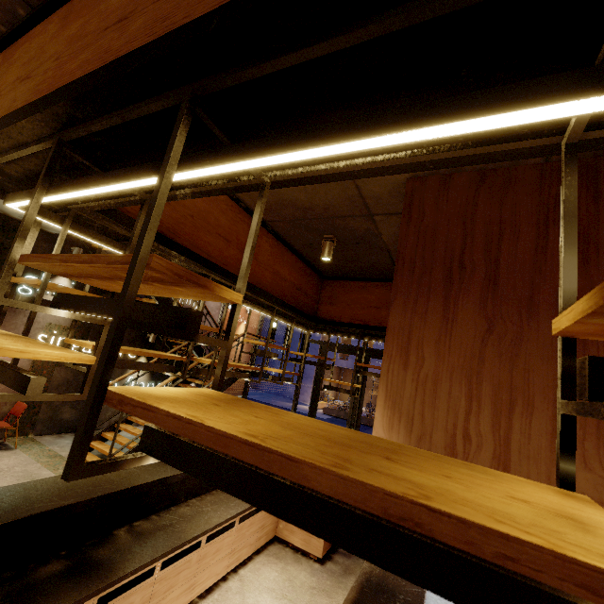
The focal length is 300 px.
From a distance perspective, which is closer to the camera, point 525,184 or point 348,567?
point 525,184

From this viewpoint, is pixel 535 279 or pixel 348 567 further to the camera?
pixel 348 567

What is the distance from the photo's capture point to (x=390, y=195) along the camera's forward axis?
3096 mm

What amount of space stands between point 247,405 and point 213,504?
385 centimetres

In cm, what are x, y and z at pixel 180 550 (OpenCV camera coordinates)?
(-123, 252, 307)

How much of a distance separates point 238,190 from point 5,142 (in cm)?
126

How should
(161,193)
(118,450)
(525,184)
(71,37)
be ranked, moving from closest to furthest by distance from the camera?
(161,193)
(71,37)
(525,184)
(118,450)

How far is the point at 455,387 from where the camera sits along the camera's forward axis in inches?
85.7

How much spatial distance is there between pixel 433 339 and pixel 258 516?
148 inches

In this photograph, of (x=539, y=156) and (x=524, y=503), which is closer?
(x=524, y=503)

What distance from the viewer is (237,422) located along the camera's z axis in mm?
735

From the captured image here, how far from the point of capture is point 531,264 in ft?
7.12

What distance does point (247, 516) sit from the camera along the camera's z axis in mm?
4066

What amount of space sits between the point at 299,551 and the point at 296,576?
57cm

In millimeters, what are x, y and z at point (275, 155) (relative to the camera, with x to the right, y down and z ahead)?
(-95, -521, 1071)

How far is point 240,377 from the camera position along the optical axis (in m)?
4.54

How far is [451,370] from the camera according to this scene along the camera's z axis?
7.26ft

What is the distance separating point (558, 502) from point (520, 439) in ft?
5.58

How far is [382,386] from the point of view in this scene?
2.39m

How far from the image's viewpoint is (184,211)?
3109 mm

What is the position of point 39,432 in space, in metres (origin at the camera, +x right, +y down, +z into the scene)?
(-6.19, 3.08, 7.11)

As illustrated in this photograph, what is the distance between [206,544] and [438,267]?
12.5 feet

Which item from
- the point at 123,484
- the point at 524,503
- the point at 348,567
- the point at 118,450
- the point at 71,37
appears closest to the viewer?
the point at 524,503
